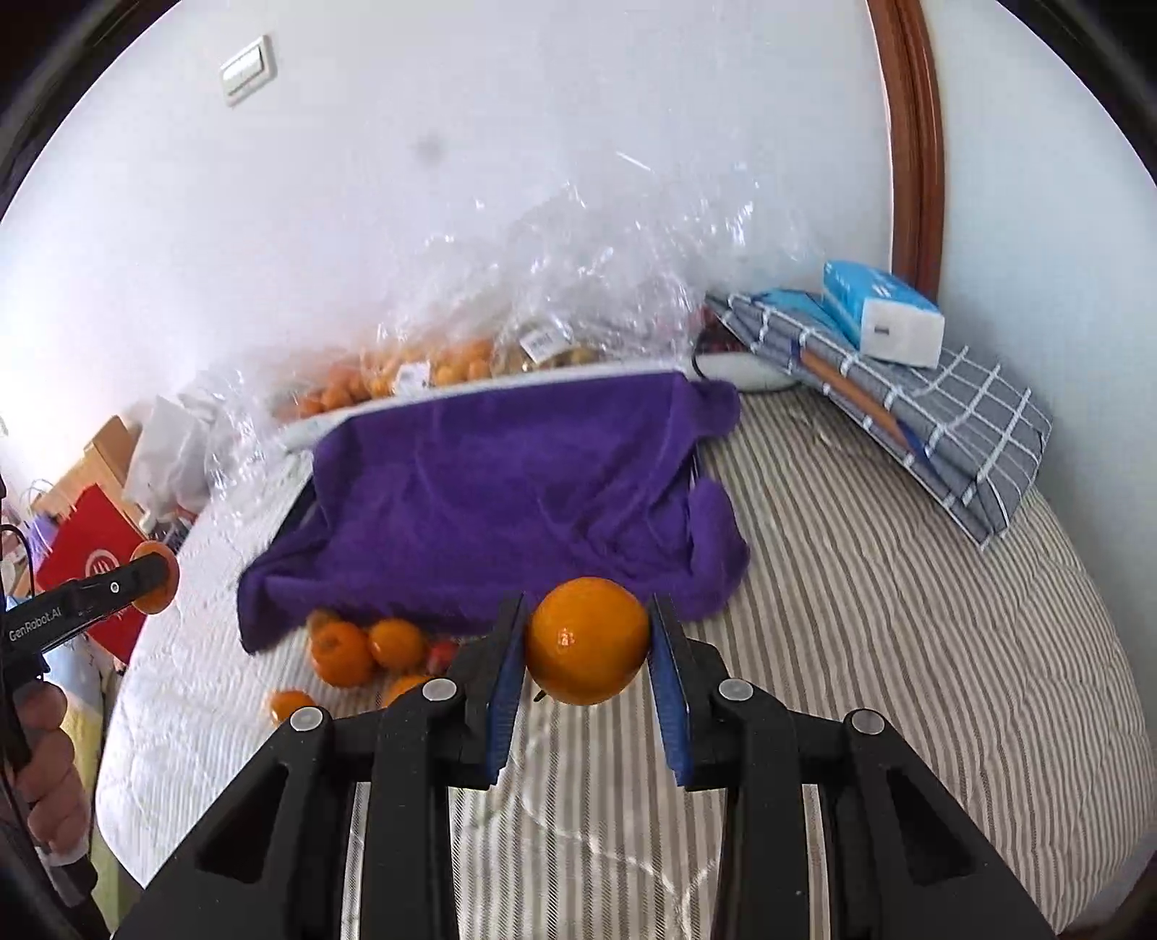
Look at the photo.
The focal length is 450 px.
Query: Given that the medium orange at (588, 638) won't move, must the checked grey cloth at (958, 419) go left or right to reach it?
Result: Left.
Query: Does the medium orange at (588, 638) measure over 10 mm across? Answer yes or no.
Result: Yes.
Query: Toward the medium orange at (588, 638), does the checked grey cloth at (958, 419) need to move up or down in the image?
Result: Down.
Query: Tell me whether the checked grey cloth at (958, 419) has to head closer to the camera or farther from the camera to reach the medium orange at (588, 638).
Result: Closer.
